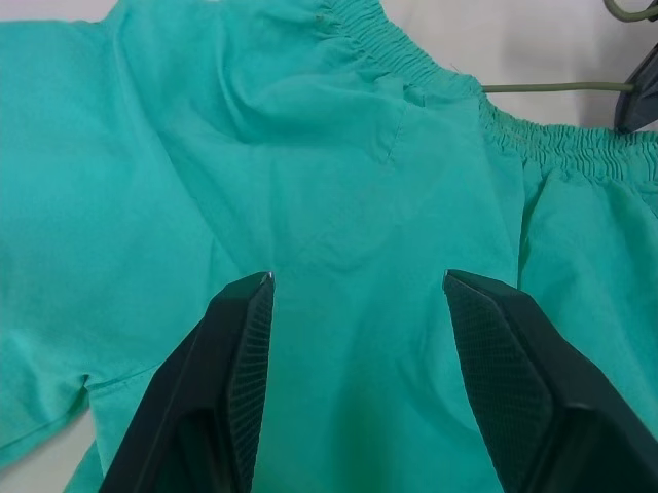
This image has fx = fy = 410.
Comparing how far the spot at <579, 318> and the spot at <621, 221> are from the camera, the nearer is the spot at <579, 318>.
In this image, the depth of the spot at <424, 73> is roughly 219 mm.
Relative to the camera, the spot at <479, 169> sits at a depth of 201 mm.
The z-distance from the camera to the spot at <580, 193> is 207 mm.
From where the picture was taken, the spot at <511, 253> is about 190 mm away.
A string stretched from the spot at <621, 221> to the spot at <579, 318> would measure 66 mm.
